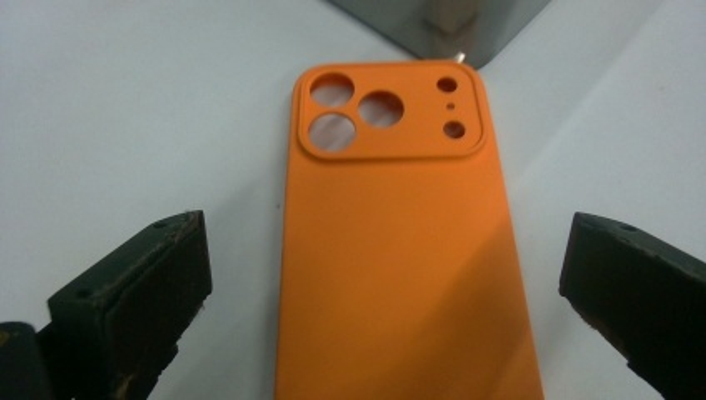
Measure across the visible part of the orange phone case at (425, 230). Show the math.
Physical span ≈ 7.3 cm
Edge pixels: (285, 230), (512, 230)
Span in pixels = 512 - 285 = 227 px
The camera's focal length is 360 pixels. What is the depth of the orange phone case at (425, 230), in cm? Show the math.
Depth = focal length × physical span / span in pixels = 360 × 7.3 / 227 = 11.6 cm
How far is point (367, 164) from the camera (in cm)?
12.6
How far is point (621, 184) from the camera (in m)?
0.135
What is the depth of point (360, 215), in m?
0.119
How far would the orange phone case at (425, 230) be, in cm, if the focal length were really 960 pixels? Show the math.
Depth = focal length × physical span / span in pixels = 960 × 7.3 / 227 = 30.9 cm
